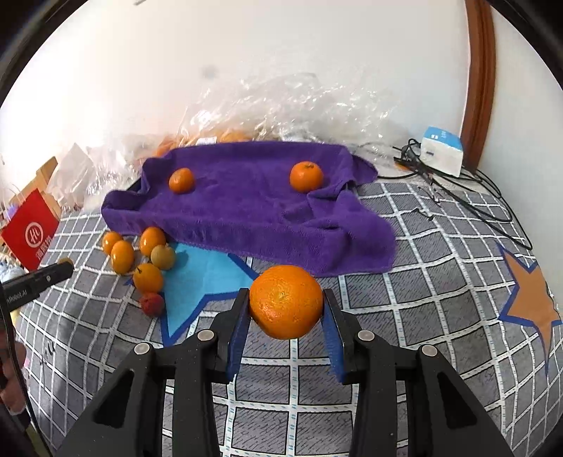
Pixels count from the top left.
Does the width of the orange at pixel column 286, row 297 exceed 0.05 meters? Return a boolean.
False
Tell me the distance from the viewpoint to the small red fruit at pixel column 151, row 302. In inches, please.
6.3 inches
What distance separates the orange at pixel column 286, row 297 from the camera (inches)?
4.0 inches
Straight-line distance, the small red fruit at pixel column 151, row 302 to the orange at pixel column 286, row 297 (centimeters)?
13.7 centimeters
